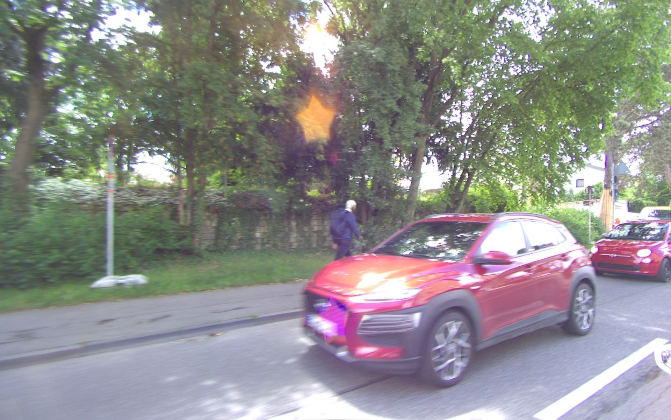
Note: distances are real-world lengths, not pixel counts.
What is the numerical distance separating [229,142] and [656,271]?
11109mm

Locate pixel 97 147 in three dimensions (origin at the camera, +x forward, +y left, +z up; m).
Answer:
(7.48, 5.23, 1.36)

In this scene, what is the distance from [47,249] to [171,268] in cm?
212

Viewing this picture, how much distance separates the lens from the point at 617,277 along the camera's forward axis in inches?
327

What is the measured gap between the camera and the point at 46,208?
23.0ft

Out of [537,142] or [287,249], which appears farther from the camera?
[537,142]

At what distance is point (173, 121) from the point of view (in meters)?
8.53

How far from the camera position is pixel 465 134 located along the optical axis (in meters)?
13.4

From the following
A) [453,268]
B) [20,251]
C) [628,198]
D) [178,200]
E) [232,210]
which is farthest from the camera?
[628,198]

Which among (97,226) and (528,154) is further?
(528,154)

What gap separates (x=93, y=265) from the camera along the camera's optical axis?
6720 mm

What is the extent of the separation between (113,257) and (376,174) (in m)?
7.04

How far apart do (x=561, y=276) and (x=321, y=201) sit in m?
9.60

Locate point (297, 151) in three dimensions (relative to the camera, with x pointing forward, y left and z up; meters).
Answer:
(10.93, 1.29, 1.86)

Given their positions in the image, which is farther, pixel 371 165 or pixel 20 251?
pixel 371 165

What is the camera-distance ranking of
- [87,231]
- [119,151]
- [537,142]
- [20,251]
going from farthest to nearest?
[537,142] → [119,151] → [87,231] → [20,251]

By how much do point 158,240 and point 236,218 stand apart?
229 cm

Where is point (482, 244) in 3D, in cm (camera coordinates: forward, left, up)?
(369, -155, -33)

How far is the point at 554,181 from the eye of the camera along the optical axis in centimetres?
1559

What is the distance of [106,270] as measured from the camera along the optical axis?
6.77m

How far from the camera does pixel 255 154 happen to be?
898 centimetres

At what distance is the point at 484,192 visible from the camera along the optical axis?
18.0 metres

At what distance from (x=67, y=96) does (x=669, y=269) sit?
1469 centimetres
